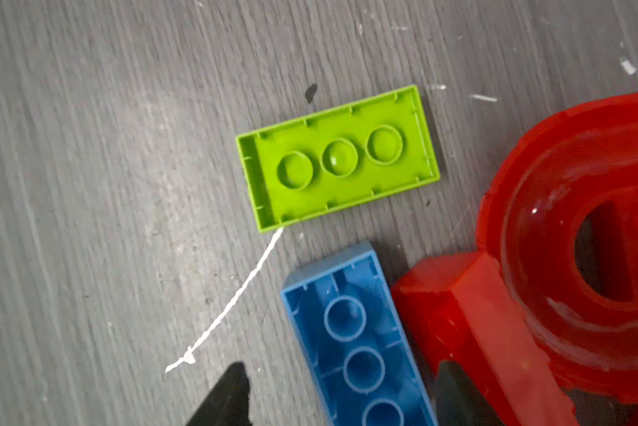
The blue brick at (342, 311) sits 34 mm from the gripper's fingertips.
